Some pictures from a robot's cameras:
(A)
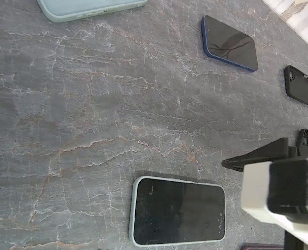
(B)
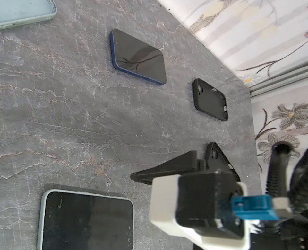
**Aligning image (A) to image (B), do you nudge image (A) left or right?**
Left.

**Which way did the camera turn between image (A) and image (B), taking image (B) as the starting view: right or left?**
Left.

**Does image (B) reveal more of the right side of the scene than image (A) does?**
Yes.

